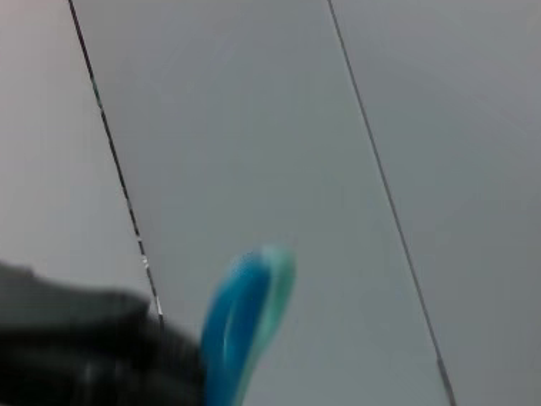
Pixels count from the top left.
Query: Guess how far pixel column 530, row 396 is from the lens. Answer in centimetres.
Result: around 58.5 cm
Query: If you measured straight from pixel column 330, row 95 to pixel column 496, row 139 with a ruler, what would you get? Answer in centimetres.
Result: around 17.4 cm
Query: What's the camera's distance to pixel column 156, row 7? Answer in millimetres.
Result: around 910 mm
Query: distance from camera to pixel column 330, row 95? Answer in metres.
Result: around 0.714 m
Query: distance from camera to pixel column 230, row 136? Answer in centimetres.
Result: around 83.3 cm
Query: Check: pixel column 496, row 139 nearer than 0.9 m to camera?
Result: yes
